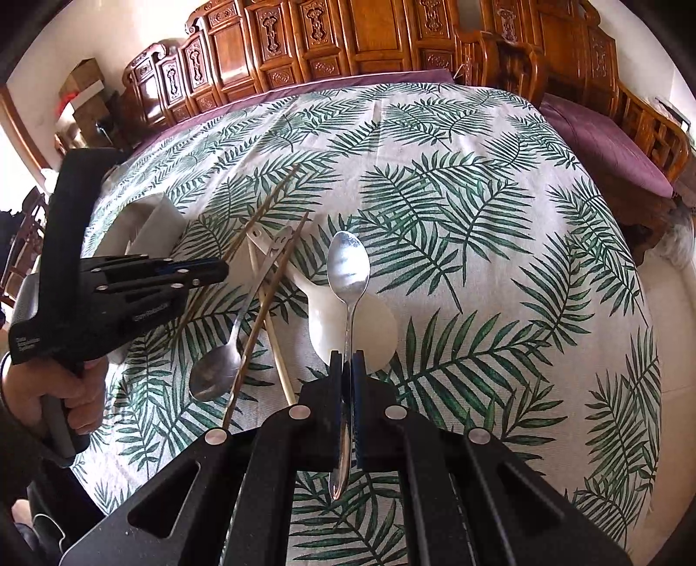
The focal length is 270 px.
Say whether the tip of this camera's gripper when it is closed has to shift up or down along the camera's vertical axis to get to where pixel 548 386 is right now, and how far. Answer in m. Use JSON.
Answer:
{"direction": "down", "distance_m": 0.026}

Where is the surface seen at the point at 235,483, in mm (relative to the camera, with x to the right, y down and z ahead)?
(-33, 57, 61)

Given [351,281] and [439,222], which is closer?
[351,281]

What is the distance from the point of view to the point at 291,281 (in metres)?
0.21

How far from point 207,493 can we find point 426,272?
0.19 metres

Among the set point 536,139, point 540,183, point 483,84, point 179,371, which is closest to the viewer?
point 179,371

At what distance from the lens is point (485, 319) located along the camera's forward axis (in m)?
0.17

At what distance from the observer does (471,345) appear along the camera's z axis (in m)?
0.16

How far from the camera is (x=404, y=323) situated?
17.9 centimetres

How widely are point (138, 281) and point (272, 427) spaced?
0.420ft

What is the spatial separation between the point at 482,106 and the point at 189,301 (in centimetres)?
52.6

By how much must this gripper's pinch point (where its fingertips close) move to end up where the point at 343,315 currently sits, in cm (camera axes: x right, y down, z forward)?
(-0.3, -2.4, 3.4)

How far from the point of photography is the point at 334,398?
8.9 centimetres

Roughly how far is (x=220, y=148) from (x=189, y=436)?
0.46 m

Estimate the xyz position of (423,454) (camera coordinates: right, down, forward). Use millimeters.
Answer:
(21, 43, 61)

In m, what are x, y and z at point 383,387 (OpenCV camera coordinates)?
(0.014, 0.035, 0.096)

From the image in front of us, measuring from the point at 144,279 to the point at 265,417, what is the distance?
0.12 meters

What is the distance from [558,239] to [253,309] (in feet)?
0.91

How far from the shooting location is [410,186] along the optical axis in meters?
0.25

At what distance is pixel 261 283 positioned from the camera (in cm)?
21.5

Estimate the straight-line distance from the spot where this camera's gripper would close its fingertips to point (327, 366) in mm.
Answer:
48

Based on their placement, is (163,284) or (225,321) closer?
(163,284)

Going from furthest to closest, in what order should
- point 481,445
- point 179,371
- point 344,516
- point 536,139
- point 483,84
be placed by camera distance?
point 483,84 > point 536,139 > point 179,371 > point 344,516 > point 481,445

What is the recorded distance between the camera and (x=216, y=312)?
0.699ft

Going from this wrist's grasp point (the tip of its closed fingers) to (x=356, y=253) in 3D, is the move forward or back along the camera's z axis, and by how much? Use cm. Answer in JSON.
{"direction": "forward", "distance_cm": 2.8}

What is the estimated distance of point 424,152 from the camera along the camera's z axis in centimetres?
27.7

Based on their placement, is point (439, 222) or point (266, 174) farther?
point (266, 174)
